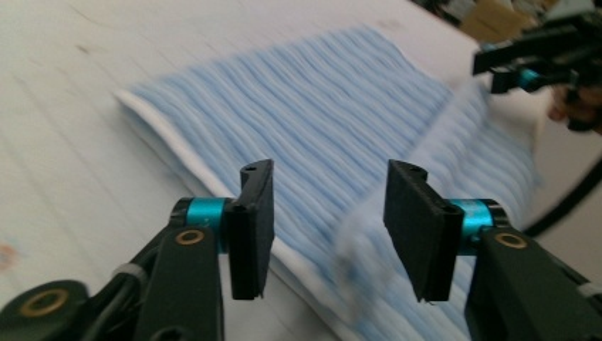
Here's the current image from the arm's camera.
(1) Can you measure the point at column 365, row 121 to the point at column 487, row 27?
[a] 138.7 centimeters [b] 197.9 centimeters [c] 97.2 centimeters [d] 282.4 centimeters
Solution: [d] 282.4 centimeters
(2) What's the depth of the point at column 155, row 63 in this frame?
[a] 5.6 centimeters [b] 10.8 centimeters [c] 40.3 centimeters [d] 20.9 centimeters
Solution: [d] 20.9 centimeters
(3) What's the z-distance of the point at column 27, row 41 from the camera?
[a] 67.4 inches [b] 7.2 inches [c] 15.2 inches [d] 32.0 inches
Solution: [b] 7.2 inches
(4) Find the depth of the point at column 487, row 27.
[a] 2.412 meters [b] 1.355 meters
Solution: [a] 2.412 meters
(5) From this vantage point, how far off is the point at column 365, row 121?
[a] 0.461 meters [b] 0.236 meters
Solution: [b] 0.236 meters
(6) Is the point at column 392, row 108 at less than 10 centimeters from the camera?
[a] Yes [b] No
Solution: [b] No
